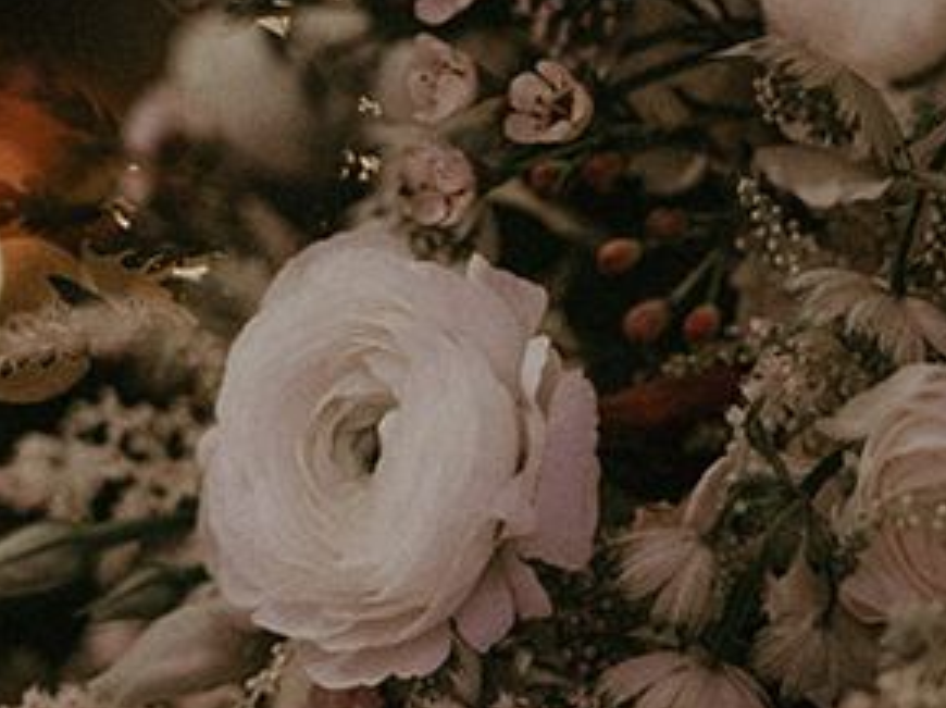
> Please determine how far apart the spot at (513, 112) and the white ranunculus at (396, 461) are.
6.8 cm.
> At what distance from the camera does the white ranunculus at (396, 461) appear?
56.4 cm.
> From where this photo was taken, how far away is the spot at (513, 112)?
60.2 cm.
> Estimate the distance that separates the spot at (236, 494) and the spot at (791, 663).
8.9 cm.
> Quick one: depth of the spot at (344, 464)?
57.3 cm.
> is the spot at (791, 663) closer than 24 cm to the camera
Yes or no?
No.
